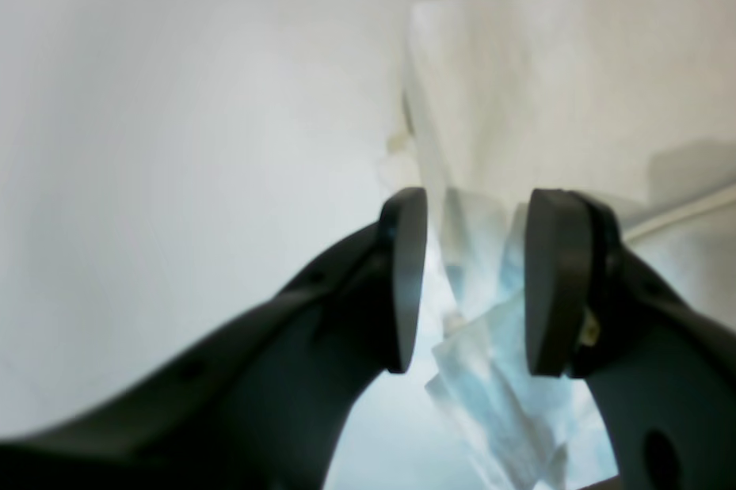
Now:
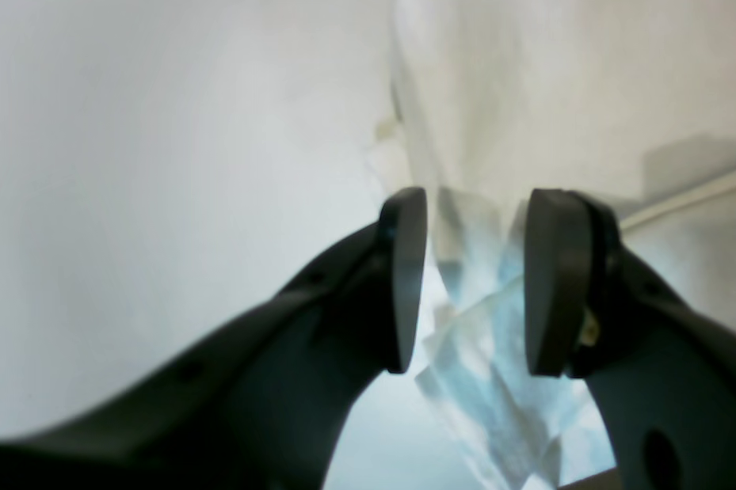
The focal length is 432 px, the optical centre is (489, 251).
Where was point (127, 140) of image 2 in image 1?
[145, 148]
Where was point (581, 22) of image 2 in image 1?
[588, 35]
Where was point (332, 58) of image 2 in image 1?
[345, 69]
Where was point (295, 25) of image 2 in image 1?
[309, 38]
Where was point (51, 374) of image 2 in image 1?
[65, 377]
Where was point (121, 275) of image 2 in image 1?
[136, 280]
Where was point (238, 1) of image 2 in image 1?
[254, 15]
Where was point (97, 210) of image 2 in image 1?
[114, 217]
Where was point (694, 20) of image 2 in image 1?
[699, 33]
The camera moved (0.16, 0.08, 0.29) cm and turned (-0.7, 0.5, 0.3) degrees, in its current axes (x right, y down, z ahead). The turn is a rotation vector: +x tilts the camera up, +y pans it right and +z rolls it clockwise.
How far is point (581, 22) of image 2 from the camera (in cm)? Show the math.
Same point in image 1: (588, 35)
Lens distortion: small
With the camera's turn undone = (588, 35) rotated by (0.7, -0.5, -0.3) degrees = (583, 28)
Disparity in y = 28 − 22 = 6 px, too small to triangulate
Depth by eye ≈ 14.7 cm
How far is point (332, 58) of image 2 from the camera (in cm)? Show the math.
Same point in image 1: (345, 69)
Lens distortion: small
With the camera's turn undone = (345, 69) rotated by (0.7, -0.5, -0.3) degrees = (339, 63)
Disparity in x = 339 − 332 = 7 px, too small to triangulate
Depth by eye ≈ 15.3 cm
